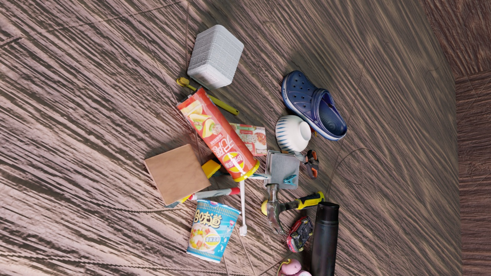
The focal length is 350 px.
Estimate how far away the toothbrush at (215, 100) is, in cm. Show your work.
Edges: (177, 78), (239, 112)
Physical size across the line of sight ≈ 16.7 cm
Apparent size = √((239 - 177)² + (112 - 78)²) = 71 px
Depth = focal length × physical size / apparent size = 350 × 16.7 / 71 = 82.3 cm
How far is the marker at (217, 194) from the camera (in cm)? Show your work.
Edges: (189, 197), (240, 190)
Physical size across the line of sight ≈ 11.5 cm
Apparent size = √((240 - 189)² + (197 - 190)²) = 51 px
Depth = focal length × physical size / apparent size = 350 × 11.5 / 51 = 78.9 cm
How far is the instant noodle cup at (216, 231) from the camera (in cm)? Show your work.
Edges: (220, 203), (204, 260)
Physical size across the line of sight ≈ 12.0 cm
Apparent size = √((220 - 204)² + (260 - 203)²) = 59 px
Depth = focal length × physical size / apparent size = 350 × 12.0 / 59 = 71.2 cm
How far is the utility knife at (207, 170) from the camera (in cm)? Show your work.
Edges: (166, 207), (218, 160)
Physical size across the line of sight ≈ 14.9 cm
Apparent size = √((218 - 166)² + (207 - 160)²) = 70 px
Depth = focal length × physical size / apparent size = 350 × 14.9 / 70 = 74.5 cm
